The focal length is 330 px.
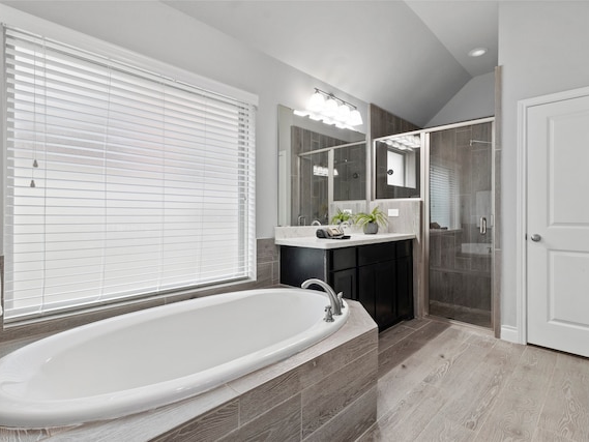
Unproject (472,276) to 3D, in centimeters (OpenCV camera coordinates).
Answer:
(165, 52, 305)

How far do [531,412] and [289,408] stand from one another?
1391 mm

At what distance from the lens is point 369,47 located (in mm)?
2888

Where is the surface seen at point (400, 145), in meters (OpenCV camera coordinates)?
(1.11, -0.80, 3.45)

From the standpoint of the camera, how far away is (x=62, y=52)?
64.3 inches

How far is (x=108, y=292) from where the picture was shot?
1.80m

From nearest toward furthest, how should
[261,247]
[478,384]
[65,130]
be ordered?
[65,130], [478,384], [261,247]

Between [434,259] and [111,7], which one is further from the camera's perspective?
[434,259]

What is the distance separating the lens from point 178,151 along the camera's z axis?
2073 mm

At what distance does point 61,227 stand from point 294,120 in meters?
1.87

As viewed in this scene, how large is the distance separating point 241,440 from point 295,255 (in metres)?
1.60

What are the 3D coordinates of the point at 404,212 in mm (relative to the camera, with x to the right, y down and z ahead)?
(1107, -83, 3312)

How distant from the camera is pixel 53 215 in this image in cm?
160

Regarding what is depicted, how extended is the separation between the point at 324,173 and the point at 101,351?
7.29 ft

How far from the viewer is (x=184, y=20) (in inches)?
81.7

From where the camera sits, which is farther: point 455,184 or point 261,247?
point 455,184

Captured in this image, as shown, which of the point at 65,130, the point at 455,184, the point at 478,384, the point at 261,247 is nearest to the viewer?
the point at 65,130

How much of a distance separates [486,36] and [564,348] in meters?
2.80

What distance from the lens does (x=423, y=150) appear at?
3278 mm

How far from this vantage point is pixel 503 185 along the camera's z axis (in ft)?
8.72

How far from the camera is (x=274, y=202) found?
2.62 m

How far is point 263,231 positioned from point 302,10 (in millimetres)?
1623
